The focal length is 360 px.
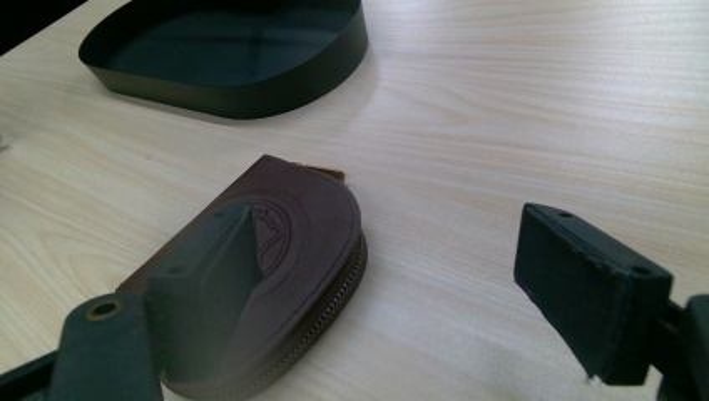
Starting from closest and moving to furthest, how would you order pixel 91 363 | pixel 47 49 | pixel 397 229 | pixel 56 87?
pixel 91 363 < pixel 397 229 < pixel 56 87 < pixel 47 49

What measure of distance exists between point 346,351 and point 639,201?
146mm

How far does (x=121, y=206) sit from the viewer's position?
0.779 feet

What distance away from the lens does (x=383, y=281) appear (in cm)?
16.6

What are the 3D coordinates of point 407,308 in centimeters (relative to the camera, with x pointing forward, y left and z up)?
(15.7, -2.3, -4.7)

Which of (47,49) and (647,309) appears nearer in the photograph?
(647,309)

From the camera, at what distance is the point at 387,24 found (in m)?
0.299

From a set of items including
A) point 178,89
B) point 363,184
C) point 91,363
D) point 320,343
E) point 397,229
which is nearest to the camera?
point 91,363

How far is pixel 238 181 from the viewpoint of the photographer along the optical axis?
0.190 meters

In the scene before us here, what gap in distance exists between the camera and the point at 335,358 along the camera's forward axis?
151 millimetres

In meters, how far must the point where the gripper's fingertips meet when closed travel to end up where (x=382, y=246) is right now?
0.067

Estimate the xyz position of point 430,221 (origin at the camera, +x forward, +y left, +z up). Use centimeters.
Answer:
(18.0, -3.8, -1.1)

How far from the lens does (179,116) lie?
28.6cm

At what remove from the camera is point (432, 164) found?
20.1 centimetres

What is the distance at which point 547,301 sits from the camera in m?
0.086

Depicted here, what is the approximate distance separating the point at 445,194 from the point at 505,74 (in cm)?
10.2

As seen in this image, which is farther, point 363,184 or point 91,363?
point 363,184

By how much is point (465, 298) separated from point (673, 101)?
0.516 feet

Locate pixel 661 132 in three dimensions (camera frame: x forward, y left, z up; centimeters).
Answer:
(18.1, -15.4, 3.4)

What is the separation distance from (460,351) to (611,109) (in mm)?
156

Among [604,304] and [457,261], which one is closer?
[604,304]

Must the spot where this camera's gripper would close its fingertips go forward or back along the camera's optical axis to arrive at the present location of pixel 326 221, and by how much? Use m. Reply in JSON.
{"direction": "forward", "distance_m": 0.048}

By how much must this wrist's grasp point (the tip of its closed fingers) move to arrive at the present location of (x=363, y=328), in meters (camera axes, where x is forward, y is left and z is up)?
(0.043, 0.005, -0.049)

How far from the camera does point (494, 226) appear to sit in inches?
6.73

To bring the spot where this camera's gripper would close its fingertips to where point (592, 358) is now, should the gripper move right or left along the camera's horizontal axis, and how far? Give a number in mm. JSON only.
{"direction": "right", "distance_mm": 39}

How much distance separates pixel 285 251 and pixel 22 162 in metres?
0.288

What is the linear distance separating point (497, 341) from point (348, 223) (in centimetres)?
7.6
